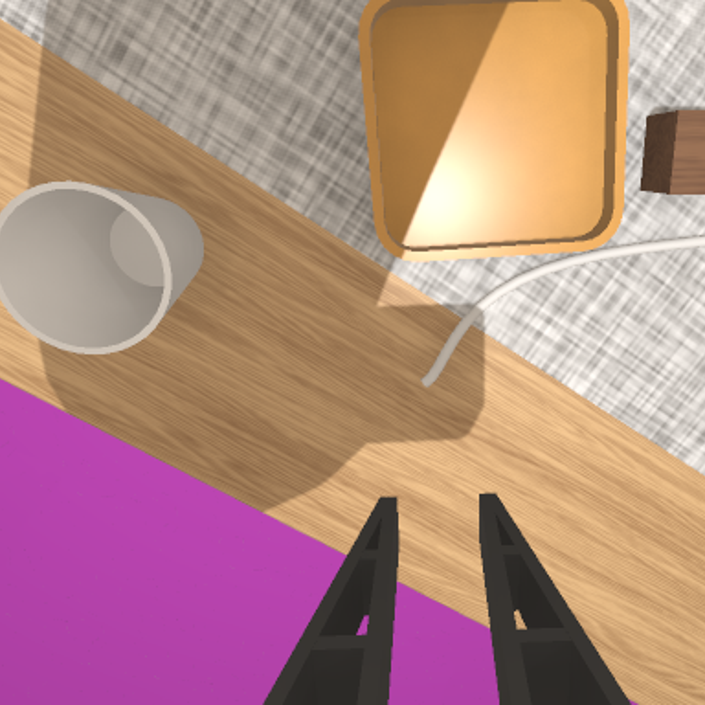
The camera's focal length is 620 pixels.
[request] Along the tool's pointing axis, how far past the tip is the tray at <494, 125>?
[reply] about 8.3 inches
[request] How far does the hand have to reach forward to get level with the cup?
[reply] about 7.1 inches
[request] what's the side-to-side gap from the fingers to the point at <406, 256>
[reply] left by 0.6 inches
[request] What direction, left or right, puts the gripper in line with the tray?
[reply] right
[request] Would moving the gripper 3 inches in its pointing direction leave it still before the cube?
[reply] yes
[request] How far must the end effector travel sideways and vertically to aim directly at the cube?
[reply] right by 5.2 inches, up by 3.6 inches
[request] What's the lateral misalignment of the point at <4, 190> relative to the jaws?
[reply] left by 8.9 inches
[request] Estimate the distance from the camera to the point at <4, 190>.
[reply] about 12.9 inches
